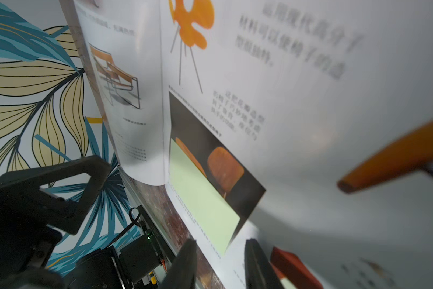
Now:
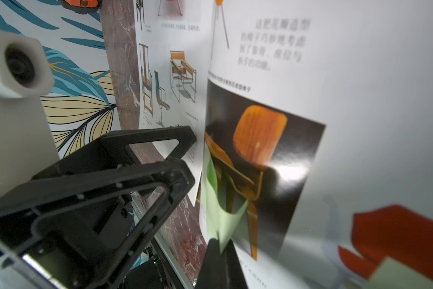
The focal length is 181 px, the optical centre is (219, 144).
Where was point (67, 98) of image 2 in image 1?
[20, 63]
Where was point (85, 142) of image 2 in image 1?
[56, 115]
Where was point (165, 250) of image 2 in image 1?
[157, 226]
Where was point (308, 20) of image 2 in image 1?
moved
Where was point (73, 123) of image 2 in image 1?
[35, 94]
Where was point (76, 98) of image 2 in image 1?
[33, 63]
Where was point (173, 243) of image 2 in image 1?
[164, 223]
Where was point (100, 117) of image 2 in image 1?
[69, 85]
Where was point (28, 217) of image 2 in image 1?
moved
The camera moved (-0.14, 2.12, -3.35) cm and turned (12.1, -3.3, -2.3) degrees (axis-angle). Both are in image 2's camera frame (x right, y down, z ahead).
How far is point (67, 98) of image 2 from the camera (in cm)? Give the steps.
Same point in image 1: (20, 63)
Lens distortion: small, but non-square pixels can throw off triangulation
Depth ≈ 48.1 cm
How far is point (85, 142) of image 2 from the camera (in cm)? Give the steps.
Same point in image 1: (56, 115)
Lens distortion: small
With the camera's turn undone = (56, 115) rotated by (-12.1, 3.3, 2.3) degrees = (77, 148)
Parallax in x = 77 − 85 = -8 px, too small to triangulate
Depth ≈ 51.3 cm
